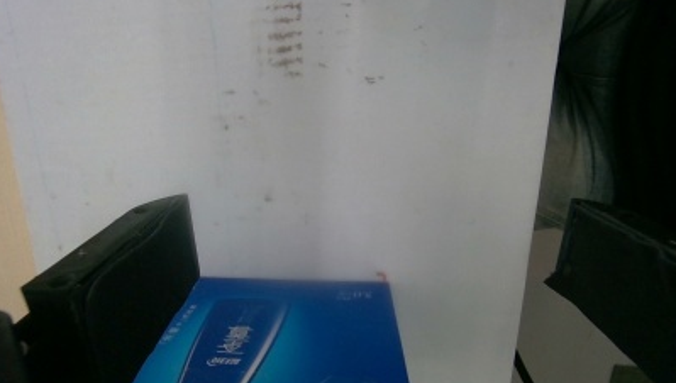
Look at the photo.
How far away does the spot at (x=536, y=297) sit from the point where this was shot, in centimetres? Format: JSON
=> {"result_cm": 106.2}
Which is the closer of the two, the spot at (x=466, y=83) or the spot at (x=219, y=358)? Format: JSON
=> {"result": "spot at (x=219, y=358)"}
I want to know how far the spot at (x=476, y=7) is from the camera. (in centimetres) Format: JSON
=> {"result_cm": 31.1}
